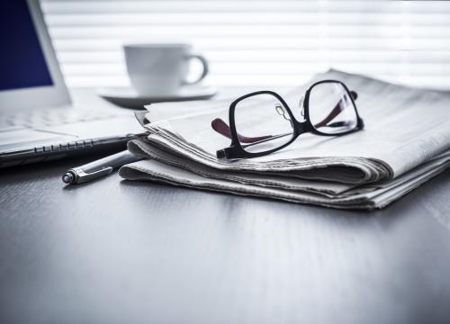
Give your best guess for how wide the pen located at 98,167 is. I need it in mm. 13 millimeters
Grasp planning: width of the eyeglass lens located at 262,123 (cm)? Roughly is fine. 5 centimeters
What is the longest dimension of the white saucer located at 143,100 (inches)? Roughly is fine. 6 inches
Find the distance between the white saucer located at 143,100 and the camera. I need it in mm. 891 millimeters
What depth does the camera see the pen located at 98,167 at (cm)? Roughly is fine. 62 centimeters
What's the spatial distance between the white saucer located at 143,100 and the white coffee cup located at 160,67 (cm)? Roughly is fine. 6 centimeters
